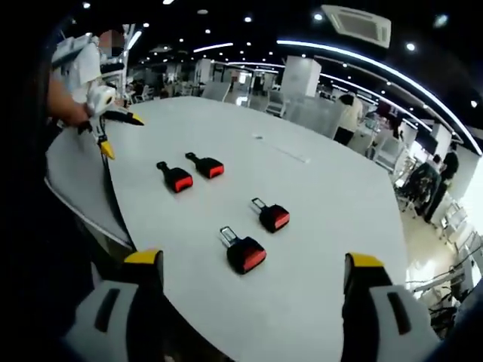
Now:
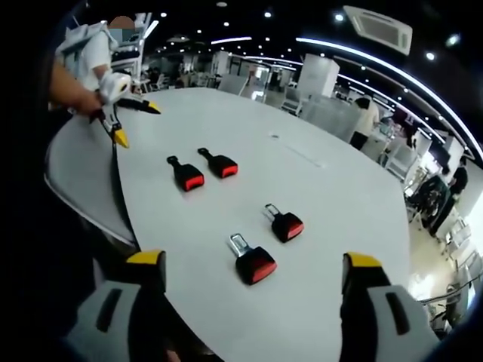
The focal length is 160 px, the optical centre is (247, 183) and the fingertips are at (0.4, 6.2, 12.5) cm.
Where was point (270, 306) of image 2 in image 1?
[265, 294]
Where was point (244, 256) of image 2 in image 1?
[233, 247]
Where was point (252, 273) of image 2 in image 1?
[243, 262]
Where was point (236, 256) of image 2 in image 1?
[226, 247]
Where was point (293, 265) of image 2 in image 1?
[283, 252]
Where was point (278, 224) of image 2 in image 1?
[265, 216]
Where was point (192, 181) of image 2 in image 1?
[182, 183]
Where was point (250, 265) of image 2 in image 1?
[240, 254]
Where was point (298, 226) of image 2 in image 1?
[285, 216]
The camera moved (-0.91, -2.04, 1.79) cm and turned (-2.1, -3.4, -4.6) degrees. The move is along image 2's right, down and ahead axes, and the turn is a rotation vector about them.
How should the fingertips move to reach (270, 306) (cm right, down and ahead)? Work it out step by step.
Match in image 1: (265, 294)
Lens distortion: too large to triangulate
Depth ≈ 17.8 cm
Right of the camera ≈ 3.4 cm
Down from the camera ≈ 17.7 cm
Offset = (right, down, depth) - fingertips = (3.4, 17.7, 17.8) - (0.4, 6.2, 12.5) = (3.0, 11.5, 5.3) cm
Between the fingers? no
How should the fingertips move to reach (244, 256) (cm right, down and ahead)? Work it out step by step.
Match in image 1: (233, 247)
Lens distortion: too large to triangulate
Depth ≈ 21.7 cm
Right of the camera ≈ -0.5 cm
Down from the camera ≈ 10.7 cm
Offset = (right, down, depth) - fingertips = (-0.5, 10.7, 21.7) - (0.4, 6.2, 12.5) = (-0.9, 4.5, 9.2) cm
Between the fingers? no
